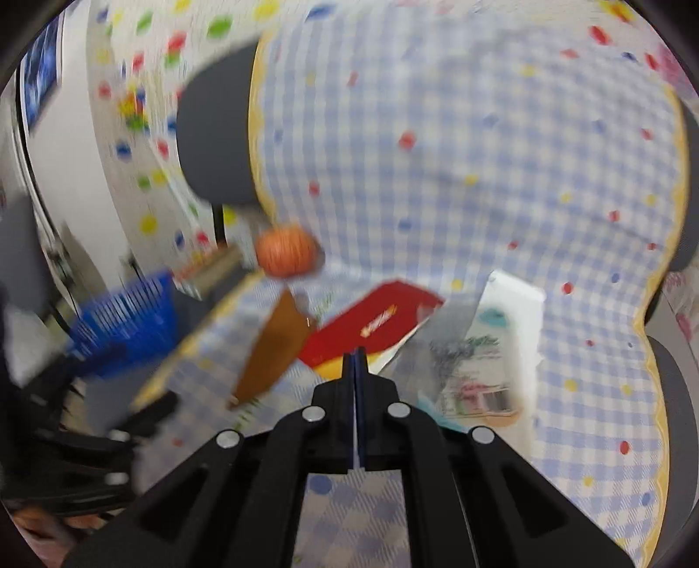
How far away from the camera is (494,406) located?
0.595 ft

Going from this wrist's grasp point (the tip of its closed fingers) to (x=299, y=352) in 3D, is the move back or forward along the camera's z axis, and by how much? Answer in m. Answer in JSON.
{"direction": "forward", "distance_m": 0.115}

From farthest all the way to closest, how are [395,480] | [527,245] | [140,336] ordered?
[527,245], [140,336], [395,480]

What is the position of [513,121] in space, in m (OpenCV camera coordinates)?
(0.159, -0.168, 0.183)

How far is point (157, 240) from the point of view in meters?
0.527

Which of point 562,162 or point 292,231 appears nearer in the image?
point 562,162

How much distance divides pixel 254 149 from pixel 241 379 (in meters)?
0.280

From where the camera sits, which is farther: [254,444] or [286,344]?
[286,344]

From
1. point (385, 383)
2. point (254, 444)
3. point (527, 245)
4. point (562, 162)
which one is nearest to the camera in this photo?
point (254, 444)

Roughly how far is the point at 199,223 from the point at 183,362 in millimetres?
421

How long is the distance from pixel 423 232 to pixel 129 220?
2.016 feet

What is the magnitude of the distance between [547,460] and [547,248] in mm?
221

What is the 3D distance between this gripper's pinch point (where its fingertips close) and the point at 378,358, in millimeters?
93

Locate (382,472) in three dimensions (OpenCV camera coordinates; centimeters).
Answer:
(2.3, 12.1, 15.4)

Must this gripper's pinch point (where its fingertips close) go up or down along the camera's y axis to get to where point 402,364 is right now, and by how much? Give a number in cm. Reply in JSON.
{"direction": "down", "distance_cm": 2.4}

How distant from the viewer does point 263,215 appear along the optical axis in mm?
491

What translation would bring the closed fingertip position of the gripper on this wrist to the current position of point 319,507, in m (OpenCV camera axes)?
(-0.021, 0.104, 0.007)

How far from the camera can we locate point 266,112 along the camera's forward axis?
0.884 feet

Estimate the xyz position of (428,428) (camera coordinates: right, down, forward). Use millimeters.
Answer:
(22, 36, 64)

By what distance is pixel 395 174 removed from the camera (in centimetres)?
25.6

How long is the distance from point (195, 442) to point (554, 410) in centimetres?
31.7

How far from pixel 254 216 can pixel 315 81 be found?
1.044ft

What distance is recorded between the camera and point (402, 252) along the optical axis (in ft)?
1.036

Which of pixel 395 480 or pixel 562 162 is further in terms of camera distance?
pixel 562 162

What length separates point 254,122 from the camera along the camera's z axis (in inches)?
11.05

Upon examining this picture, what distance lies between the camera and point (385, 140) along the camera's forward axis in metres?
0.237

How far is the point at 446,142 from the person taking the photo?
8.62 inches
